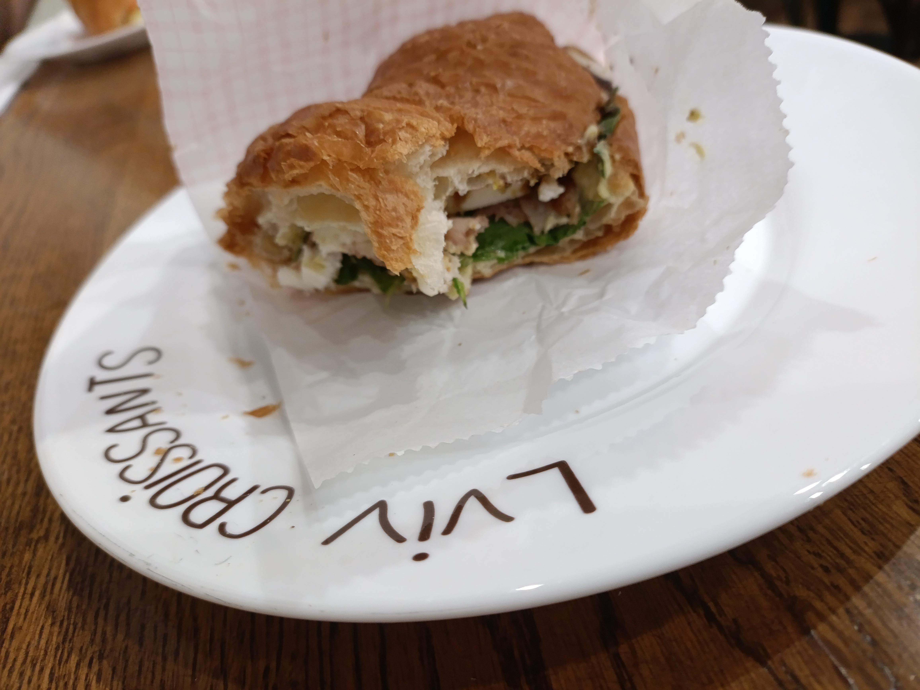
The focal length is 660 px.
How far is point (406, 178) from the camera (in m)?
0.190
